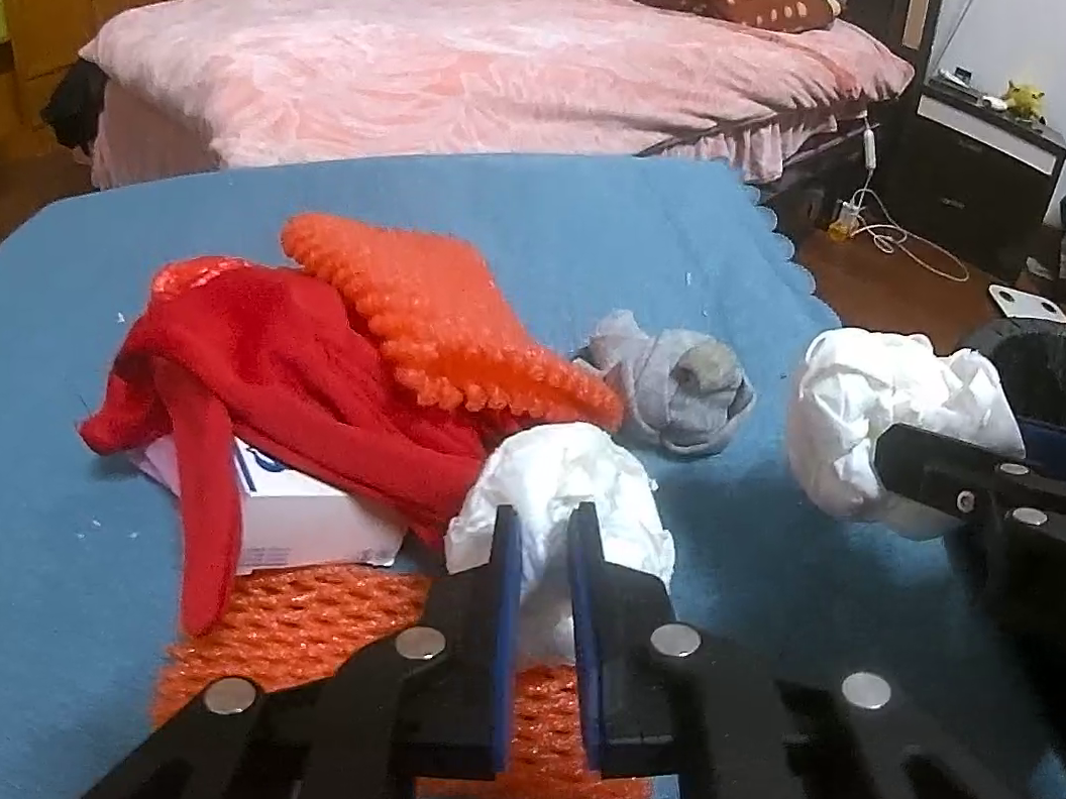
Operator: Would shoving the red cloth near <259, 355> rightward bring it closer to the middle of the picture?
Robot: yes
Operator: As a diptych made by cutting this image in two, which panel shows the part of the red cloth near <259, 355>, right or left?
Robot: left
